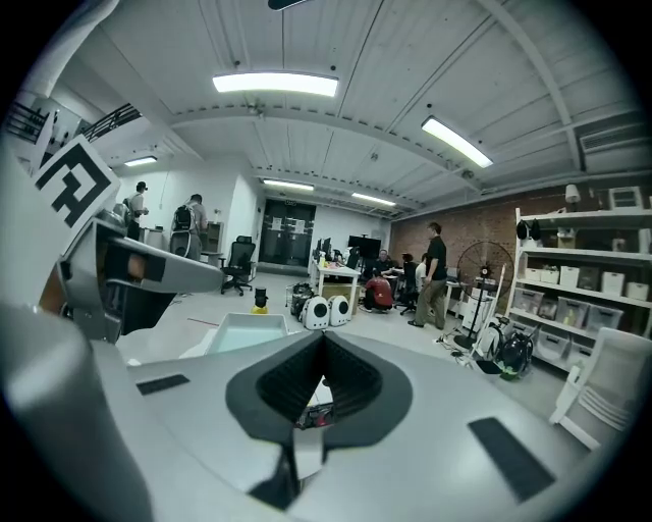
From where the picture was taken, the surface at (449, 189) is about 2.752 meters away.
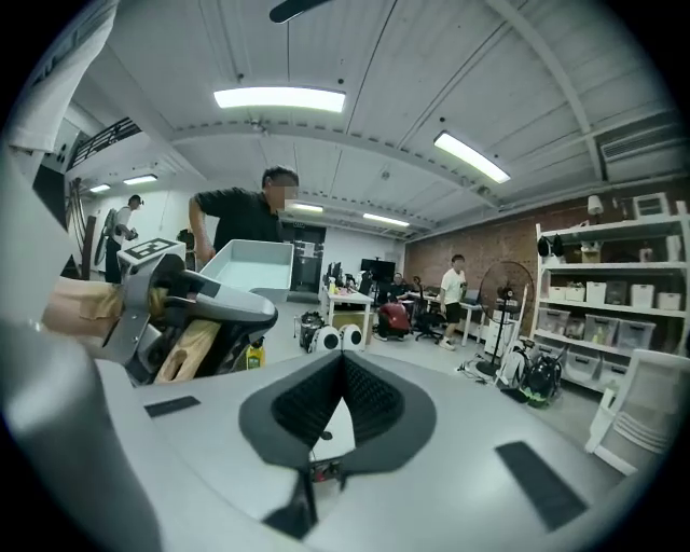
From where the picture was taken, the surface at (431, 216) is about 3.797 meters away.
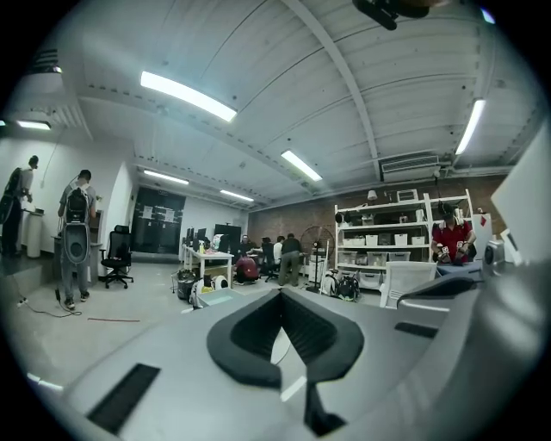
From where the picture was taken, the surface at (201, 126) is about 1.639 meters away.
